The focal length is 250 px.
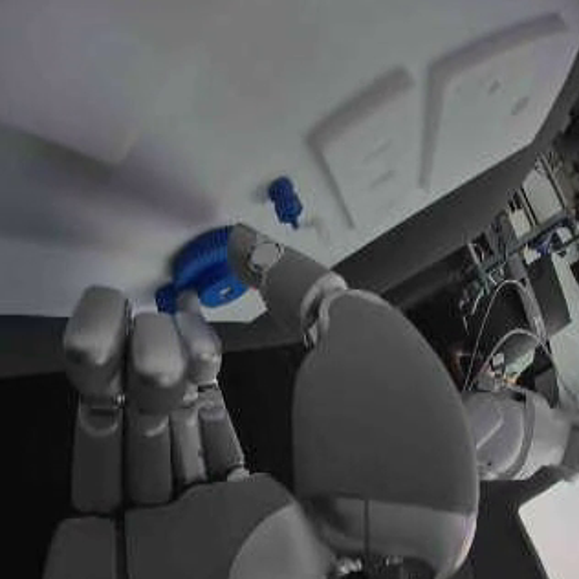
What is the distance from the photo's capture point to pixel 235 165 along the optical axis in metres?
0.103

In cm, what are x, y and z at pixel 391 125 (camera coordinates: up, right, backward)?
(6.5, 5.1, -10.9)

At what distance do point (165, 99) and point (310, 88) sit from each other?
5.2cm

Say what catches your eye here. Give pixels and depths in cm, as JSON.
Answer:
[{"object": "gear", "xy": [202, 268], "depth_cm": 13.5}]

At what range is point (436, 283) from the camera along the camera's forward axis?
1272mm

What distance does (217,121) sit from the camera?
0.080 metres

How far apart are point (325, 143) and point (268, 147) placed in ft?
0.083

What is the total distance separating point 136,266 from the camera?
12.1cm

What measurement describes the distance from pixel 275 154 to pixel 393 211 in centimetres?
14.0

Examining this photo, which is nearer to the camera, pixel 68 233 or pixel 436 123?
pixel 68 233

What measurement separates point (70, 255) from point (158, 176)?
5.5cm

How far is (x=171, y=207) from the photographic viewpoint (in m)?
0.103

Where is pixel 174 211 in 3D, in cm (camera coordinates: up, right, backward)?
(3.1, -5.2, -10.6)

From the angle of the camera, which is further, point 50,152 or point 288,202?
point 288,202

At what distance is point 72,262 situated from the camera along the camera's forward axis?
0.295 ft

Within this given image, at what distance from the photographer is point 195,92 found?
66mm

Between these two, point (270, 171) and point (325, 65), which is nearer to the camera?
point (325, 65)

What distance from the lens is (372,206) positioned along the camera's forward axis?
0.177m
